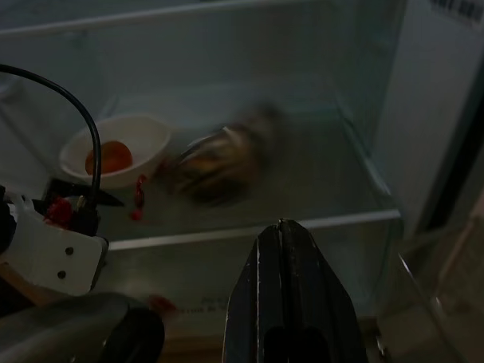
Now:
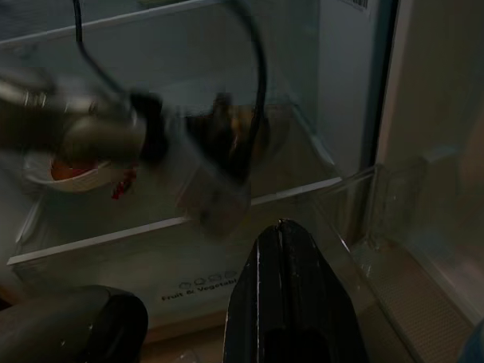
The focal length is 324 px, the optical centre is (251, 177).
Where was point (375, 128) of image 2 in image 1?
[457, 164]
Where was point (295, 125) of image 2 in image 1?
[346, 144]
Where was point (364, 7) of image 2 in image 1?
[476, 21]
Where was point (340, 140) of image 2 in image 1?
[405, 171]
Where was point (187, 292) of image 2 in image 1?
[208, 309]
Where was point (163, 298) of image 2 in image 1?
[182, 311]
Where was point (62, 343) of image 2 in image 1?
[72, 360]
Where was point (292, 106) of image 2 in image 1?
[344, 122]
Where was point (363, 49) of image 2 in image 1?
[461, 72]
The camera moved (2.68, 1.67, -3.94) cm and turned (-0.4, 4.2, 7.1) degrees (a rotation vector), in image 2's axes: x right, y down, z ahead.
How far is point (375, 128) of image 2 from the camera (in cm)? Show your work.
In image 1: (457, 164)
Lens distortion: small
With the camera's turn undone = (457, 164) rotated by (0.4, -4.2, -7.1) degrees = (422, 139)
Disparity in x = 422 - 375 = 47 px
Pixels from centre = 422 - 251 = 171 px
Depth = (focal length * move right - pixels from centre * move ahead) / disparity = (324 * 2.68 - 171 * (-3.94)) / 47 = (868.32 - (-673.74)) / 47 = 1542.06 / 47 = 32.8 cm
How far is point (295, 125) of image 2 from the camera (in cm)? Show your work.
In image 1: (346, 144)
Lens distortion: small
With the camera's turn undone = (346, 144) rotated by (0.4, -4.2, -7.1) degrees = (316, 132)
Disparity in x = 316 - 295 = 21 px
Pixels from centre = 316 - 251 = 65 px
Depth = (focal length * move right - pixels from centre * move ahead) / disparity = (324 * 2.68 - 65 * (-3.94)) / 21 = (868.32 - (-256.1)) / 21 = 1124.42 / 21 = 53.5 cm
